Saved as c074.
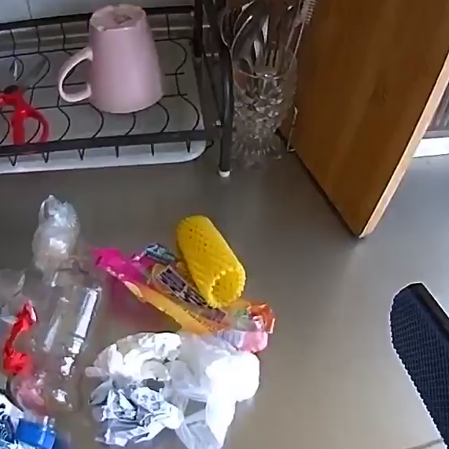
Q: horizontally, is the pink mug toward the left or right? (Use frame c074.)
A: left
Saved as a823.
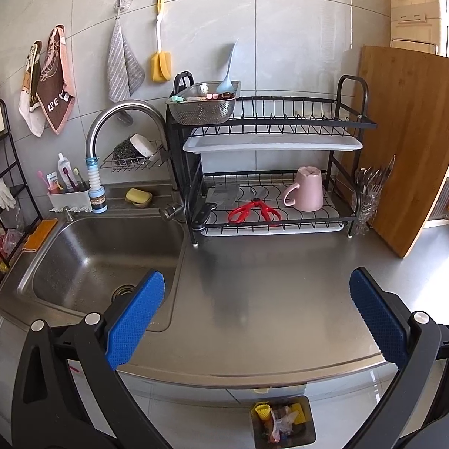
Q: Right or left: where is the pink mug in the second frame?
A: right
